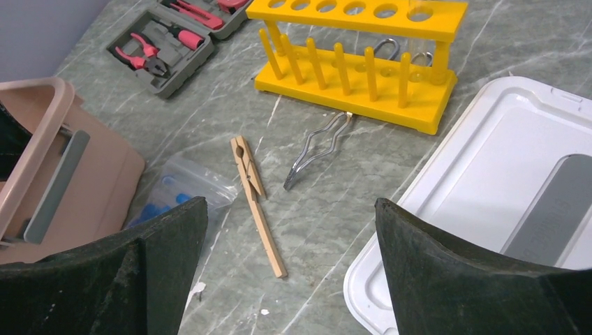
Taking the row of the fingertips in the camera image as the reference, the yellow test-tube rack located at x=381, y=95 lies above it.
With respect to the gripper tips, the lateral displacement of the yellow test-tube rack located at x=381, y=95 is 9.2 cm to the right.
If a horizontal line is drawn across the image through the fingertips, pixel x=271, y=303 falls below it.
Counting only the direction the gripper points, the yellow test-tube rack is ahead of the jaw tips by 18.9 cm.
